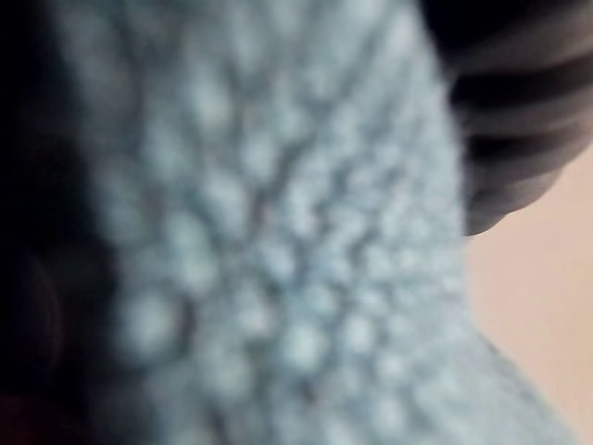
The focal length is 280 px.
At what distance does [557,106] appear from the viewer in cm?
4.7

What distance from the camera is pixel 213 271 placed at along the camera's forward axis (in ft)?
0.110

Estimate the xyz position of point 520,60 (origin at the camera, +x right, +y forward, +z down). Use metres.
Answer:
(0.032, 0.041, -0.025)

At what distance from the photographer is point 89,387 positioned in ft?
0.098

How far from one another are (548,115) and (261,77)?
0.049 m

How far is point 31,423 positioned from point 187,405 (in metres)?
0.017

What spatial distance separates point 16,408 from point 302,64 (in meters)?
0.053

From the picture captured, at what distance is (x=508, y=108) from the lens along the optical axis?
0.179ft

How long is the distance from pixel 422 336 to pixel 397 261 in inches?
0.46

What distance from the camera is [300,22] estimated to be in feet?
0.115

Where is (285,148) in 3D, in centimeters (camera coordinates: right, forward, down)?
(-0.3, 3.8, -1.1)

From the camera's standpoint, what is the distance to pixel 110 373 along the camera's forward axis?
0.096ft

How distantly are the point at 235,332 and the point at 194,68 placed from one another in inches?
1.24

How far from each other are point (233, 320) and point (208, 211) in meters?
0.013

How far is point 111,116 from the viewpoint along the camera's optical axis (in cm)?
3.1

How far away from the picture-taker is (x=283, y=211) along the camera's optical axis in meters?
0.038

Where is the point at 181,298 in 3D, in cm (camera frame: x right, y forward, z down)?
(-1.4, 3.3, 0.8)

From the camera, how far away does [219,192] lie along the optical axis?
35 mm
